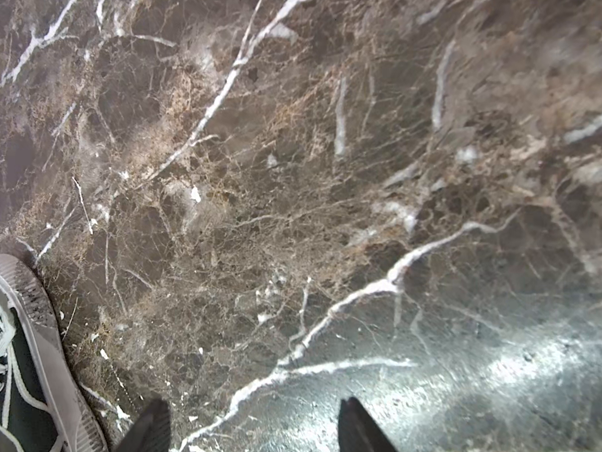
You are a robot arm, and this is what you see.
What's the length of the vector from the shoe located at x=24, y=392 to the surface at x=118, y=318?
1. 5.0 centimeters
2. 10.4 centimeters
2
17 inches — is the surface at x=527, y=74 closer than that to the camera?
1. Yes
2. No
1
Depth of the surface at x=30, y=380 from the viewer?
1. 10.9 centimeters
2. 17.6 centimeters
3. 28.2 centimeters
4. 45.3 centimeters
3
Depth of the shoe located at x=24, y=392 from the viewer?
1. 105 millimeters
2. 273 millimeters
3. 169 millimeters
2
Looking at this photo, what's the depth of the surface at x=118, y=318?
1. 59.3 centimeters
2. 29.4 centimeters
2
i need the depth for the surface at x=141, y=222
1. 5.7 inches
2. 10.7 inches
2
